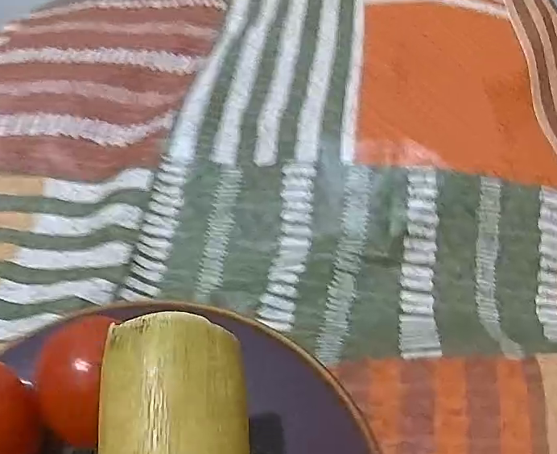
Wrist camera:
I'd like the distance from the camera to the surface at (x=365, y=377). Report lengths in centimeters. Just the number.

17.3

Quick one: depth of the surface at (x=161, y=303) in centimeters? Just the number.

19.4

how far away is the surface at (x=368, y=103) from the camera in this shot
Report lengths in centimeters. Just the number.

28.1

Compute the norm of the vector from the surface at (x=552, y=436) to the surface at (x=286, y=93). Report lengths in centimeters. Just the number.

23.1

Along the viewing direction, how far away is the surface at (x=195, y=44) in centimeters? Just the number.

34.8

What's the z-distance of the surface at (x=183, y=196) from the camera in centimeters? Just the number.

26.6

